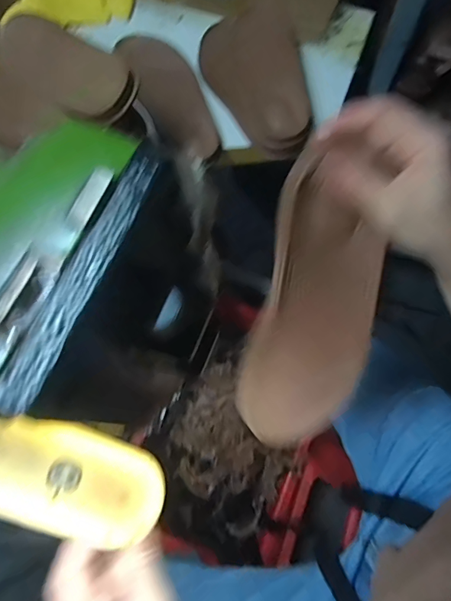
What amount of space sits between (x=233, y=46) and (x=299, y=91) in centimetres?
13.6

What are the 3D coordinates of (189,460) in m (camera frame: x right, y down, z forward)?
(-0.076, 0.339, 0.927)

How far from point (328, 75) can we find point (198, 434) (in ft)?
2.420

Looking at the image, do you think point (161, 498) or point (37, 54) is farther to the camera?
point (37, 54)

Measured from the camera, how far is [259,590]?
21.18 inches

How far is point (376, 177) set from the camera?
0.827 feet

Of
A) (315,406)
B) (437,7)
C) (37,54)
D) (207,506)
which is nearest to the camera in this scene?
(315,406)

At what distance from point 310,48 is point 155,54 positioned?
0.240 metres

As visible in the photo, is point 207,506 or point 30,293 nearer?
point 30,293

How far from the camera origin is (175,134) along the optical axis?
0.522 metres

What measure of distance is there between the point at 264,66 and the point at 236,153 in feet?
0.390

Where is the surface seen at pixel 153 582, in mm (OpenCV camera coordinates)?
(-50, 197, 312)

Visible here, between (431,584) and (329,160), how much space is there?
1.070 feet

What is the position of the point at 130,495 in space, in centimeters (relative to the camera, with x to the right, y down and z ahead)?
(-3.6, 7.3, 16.5)

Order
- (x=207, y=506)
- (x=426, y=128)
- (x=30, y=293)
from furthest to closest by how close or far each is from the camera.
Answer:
1. (x=207, y=506)
2. (x=426, y=128)
3. (x=30, y=293)

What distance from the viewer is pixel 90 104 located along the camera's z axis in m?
0.403

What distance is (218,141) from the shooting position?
0.520 metres

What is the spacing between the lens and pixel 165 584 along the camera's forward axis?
0.316 m

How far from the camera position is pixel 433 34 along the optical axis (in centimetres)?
54.6

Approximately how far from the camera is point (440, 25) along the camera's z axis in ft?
1.771

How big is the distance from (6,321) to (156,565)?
292 mm

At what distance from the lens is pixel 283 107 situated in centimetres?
48.9

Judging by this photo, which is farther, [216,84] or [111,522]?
[216,84]
